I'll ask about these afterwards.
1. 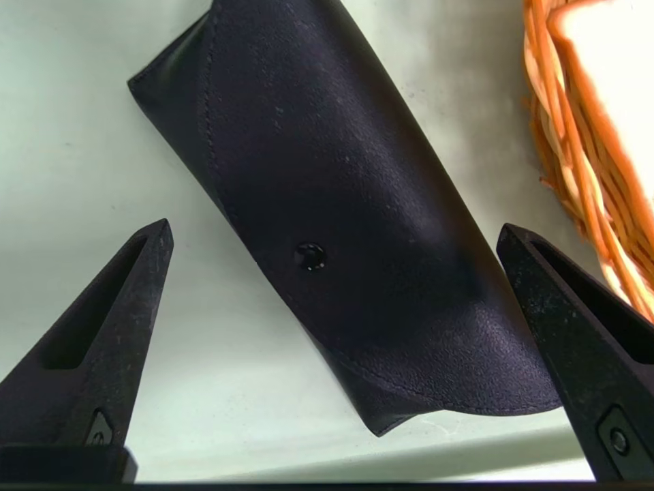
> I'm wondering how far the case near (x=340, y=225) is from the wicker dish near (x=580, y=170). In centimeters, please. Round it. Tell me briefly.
I get 7 cm.
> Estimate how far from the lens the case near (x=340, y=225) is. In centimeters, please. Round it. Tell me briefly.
Estimated at 13 cm.
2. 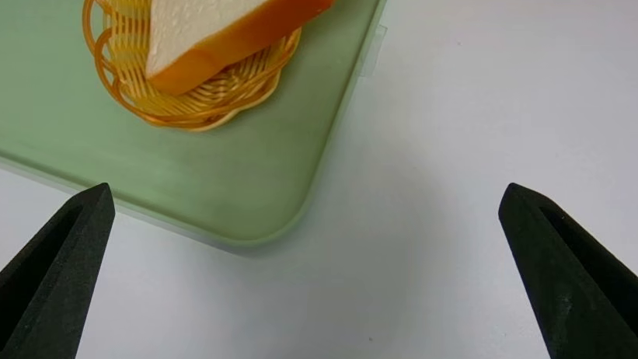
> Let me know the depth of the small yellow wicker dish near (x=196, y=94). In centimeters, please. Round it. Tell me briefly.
About 26 cm.
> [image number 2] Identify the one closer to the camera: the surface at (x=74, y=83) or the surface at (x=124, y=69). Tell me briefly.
The nearer one is the surface at (x=124, y=69).
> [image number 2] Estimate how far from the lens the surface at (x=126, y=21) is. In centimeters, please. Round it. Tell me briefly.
Roughly 26 cm.
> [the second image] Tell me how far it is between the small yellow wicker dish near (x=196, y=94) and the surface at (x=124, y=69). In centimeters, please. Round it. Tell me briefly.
4 cm or so.
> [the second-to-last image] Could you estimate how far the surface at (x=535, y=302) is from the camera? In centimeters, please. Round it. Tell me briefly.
Maybe 10 cm.
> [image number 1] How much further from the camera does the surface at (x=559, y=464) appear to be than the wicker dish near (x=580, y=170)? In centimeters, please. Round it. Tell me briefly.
Looks like 7 cm.
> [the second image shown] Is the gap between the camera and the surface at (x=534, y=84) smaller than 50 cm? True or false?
True.
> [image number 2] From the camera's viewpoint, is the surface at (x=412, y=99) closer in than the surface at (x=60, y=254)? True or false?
False.
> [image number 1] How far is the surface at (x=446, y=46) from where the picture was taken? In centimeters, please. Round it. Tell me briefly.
It's 16 cm away.
